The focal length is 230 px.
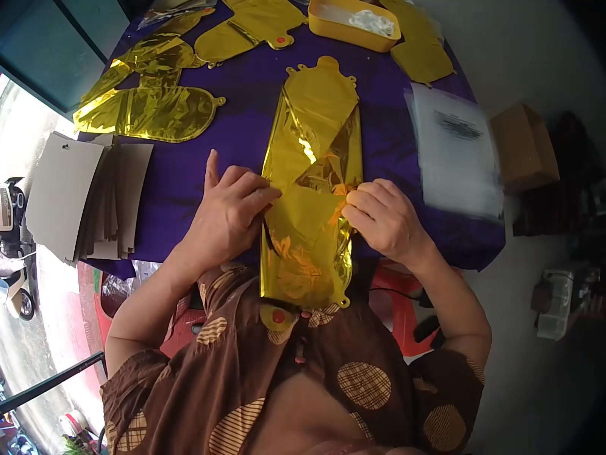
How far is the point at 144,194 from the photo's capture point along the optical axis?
293 mm

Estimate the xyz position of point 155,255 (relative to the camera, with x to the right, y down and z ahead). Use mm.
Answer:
(-220, 43, 297)

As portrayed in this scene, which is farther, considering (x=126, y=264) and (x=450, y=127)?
(x=126, y=264)

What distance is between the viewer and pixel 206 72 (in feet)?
1.061

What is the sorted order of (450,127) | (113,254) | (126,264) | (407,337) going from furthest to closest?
(407,337) > (126,264) > (450,127) > (113,254)

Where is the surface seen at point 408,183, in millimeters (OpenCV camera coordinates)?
(169, -69, 340)

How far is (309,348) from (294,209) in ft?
0.575

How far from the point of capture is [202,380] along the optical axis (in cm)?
16.5

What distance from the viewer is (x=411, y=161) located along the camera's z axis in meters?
0.344

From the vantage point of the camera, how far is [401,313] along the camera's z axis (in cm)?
72.0

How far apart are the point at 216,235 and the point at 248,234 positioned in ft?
0.133

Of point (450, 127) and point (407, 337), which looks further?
point (407, 337)

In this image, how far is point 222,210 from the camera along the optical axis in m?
0.238

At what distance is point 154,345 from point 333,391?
28.1 centimetres

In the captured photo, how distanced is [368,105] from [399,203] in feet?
0.620

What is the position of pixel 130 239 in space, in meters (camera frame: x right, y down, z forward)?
(-0.258, 0.019, 0.279)

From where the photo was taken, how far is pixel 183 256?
24.8 cm

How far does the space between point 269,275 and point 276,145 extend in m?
0.185

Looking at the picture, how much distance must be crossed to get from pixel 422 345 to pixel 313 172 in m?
0.685

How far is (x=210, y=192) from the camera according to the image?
10.36 inches

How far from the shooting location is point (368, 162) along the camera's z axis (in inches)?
13.24

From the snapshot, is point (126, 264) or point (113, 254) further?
point (126, 264)

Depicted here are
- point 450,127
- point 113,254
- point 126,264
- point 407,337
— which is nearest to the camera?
point 113,254
